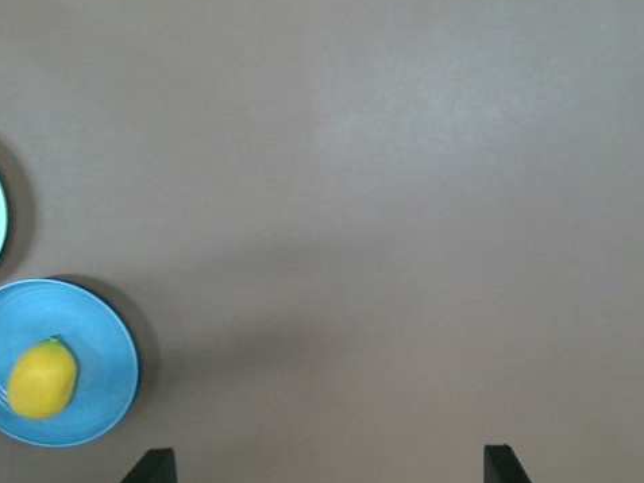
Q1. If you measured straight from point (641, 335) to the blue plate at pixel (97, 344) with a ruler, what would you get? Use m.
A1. 0.628 meters

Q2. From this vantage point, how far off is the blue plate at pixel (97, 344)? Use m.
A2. 0.607 meters

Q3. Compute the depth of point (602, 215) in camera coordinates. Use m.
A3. 0.561 meters

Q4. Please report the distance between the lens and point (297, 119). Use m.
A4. 0.570 meters

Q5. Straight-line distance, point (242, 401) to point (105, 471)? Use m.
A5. 0.191 meters

